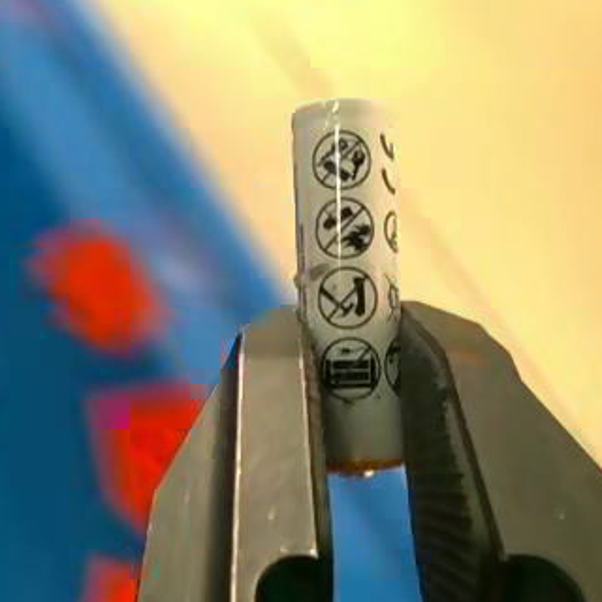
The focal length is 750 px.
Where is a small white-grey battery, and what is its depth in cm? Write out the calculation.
Pixel: (345, 164)
Opposite edges: (342, 100), (354, 472)
Apparent size = √((354 − 342)² + (472 − 100)²) = 372 px
Actual size ≈ 4.8 cm
Distance from the camera = focal length × actual size / apparent size = 750 × 4.8 / 372 = 9.7 cm
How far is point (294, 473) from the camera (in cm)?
6.4
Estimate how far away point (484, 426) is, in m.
0.067
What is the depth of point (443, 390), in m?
0.072
